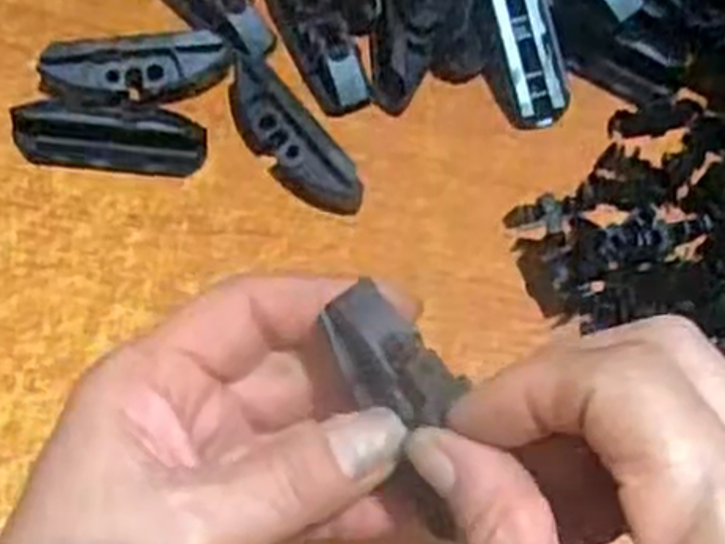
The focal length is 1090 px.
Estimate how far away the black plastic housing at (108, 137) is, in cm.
41.2
